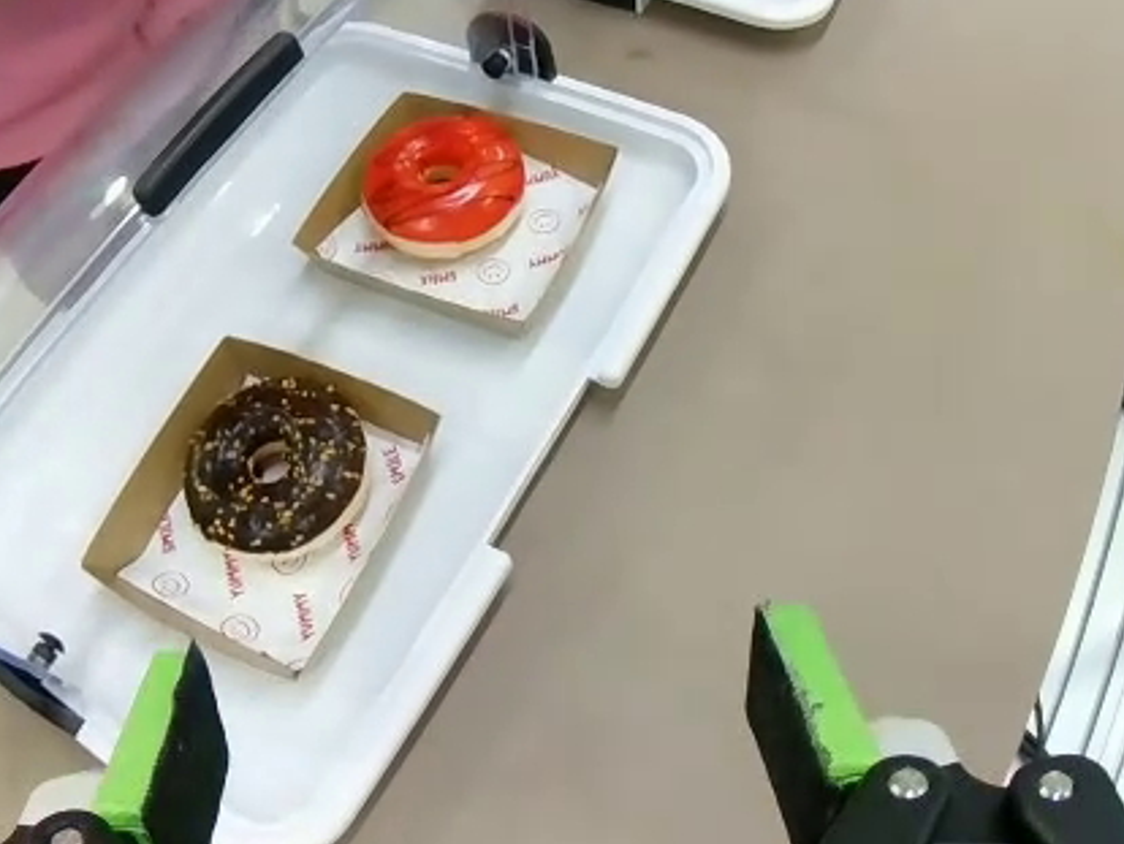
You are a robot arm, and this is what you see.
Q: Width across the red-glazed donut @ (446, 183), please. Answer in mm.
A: 89 millimetres.
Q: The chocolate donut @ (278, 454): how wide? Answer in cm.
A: 8.9 centimetres.
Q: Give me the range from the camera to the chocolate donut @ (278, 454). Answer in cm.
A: 46.7 centimetres.
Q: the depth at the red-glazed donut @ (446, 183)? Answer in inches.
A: 20.8 inches.
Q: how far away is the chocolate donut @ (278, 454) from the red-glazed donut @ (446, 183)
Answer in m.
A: 0.174 metres.
